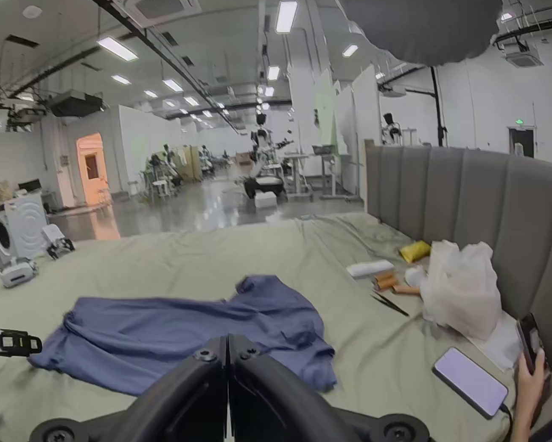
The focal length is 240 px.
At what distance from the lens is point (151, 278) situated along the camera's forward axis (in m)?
0.692

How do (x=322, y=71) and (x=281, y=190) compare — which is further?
(x=322, y=71)

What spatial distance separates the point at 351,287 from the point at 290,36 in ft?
22.664

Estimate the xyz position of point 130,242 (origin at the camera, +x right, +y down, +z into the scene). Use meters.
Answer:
(-0.725, 0.103, 1.054)

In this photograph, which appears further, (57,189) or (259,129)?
(57,189)

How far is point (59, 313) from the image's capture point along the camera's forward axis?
1.517 ft

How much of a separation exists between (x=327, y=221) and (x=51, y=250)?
1.442 meters

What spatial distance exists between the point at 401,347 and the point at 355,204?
3286 millimetres

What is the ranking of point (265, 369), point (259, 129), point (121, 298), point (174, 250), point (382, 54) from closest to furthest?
point (265, 369)
point (121, 298)
point (174, 250)
point (259, 129)
point (382, 54)

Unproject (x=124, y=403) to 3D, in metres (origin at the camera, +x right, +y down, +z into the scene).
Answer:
(-0.235, 0.304, 0.264)

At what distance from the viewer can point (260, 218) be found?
3184 millimetres

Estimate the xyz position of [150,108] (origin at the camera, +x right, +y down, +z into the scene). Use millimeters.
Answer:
(-3833, -3666, 6445)

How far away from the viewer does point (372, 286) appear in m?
0.604

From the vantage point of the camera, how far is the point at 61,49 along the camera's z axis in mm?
3356

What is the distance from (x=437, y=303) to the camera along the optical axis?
409 mm

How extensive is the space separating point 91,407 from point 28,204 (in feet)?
9.624

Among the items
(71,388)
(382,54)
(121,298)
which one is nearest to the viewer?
(71,388)

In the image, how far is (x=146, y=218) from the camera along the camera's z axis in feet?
12.235

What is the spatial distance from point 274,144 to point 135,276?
395.8cm

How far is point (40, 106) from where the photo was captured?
4233mm

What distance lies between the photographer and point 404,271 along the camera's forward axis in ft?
2.132

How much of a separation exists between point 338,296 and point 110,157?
7.523 m

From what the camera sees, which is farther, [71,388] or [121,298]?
[121,298]
